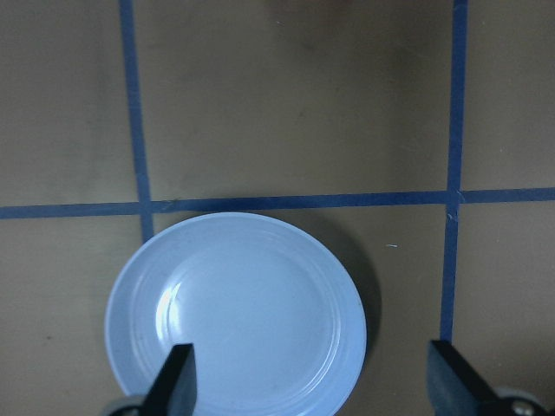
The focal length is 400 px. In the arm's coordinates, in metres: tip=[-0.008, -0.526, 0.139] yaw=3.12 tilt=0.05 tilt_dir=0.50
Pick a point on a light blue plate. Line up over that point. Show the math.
Light blue plate: at (238, 285)
Spot straight below the gripper: (303, 257)
Error right in the picture ≈ -0.052 m
Error up in the picture ≈ -0.024 m
Picture right, in the arm's axes = (cos(yaw), sin(yaw)) = (cos(3.12), sin(3.12)) = (-1.000, 0.022)
Picture up, in the arm's axes = (-sin(yaw), cos(yaw)) = (-0.022, -1.000)
Move = error right × picture right + error up × picture up = -0.052 × (-1.000, 0.022) + (-0.024) × (-0.022, -1.000) = (0.053, 0.023) m
New position = tip + move = (-0.008, -0.526) + (0.053, 0.023) = (0.045, -0.503) m
Distance to move = √(0.053² + 0.023²) = 0.058 m
Lined up already (within 0.02 m)? 0.058 ≥ 0.02, so no
